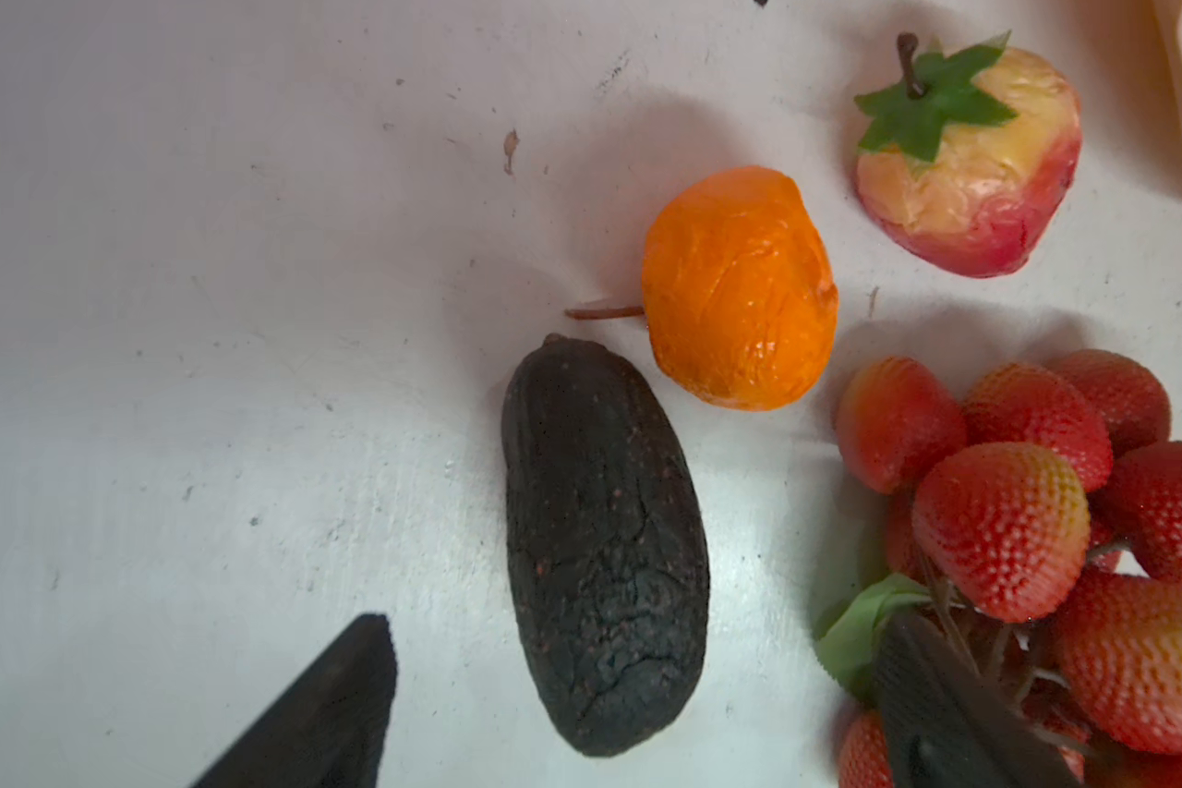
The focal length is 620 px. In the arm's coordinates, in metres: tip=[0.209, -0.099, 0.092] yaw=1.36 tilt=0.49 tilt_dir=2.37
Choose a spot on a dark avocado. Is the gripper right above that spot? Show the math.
Dark avocado: pixel (603, 544)
Going straight down, the gripper lands at: (564, 538)
Gap right in the picture ≈ 0.008 m
Gap up in the picture ≈ -0.001 m
Picture right, in the arm's axes = (cos(yaw), sin(yaw)) = (cos(1.36), sin(1.36)) = (0.209, 0.978)
Picture up, in the arm's axes = (-sin(yaw), cos(yaw)) = (-0.978, 0.209)
Move = gap right · picture right + gap up · picture up = 0.008 · (0.209, 0.978) + (-0.001) · (-0.978, 0.209) = (0.003, 0.008) m
Goal = tip + move = (0.209, -0.099) + (0.003, 0.008) = (0.212, -0.091) m
Length of the move = √(0.003² + 0.008²) = 0.009 m
Lined up (within 0.02 m)? 0.009 < 0.02, so yes
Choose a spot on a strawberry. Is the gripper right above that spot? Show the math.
Strawberry: pixel (972, 170)
Going straight down, the gripper lands at: (564, 538)
Gap right in the picture ≈ 0.102 m
Gap up in the picture ≈ 0.078 m
Picture right, in the arm's axes = (cos(yaw), sin(yaw)) = (cos(1.36), sin(1.36)) = (0.209, 0.978)
Picture up, in the arm's axes = (-sin(yaw), cos(yaw)) = (-0.978, 0.209)
Move = gap right · picture right + gap up · picture up = 0.102 · (0.209, 0.978) + 0.078 · (-0.978, 0.209) = (-0.055, 0.116) m
Goal = tip + move = (0.209, -0.099) + (-0.055, 0.116) = (0.154, 0.017) m
Length of the move = √((-0.055)² + 0.116²) = 0.128 m
Lined up (within 0.02 m)? 0.128 ≥ 0.02, so no
